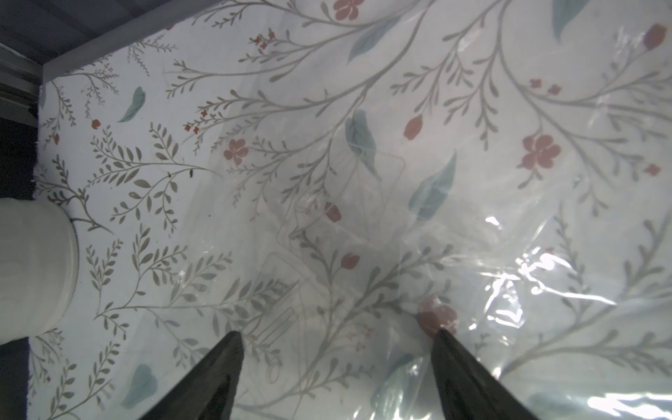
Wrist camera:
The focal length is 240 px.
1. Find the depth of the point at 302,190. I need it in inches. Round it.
5 in
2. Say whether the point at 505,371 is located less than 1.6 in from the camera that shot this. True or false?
false
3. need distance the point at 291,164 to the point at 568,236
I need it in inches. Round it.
5 in
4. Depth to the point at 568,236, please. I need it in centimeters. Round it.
9 cm
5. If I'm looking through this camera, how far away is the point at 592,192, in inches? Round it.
3 in
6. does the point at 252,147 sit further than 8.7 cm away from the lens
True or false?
true
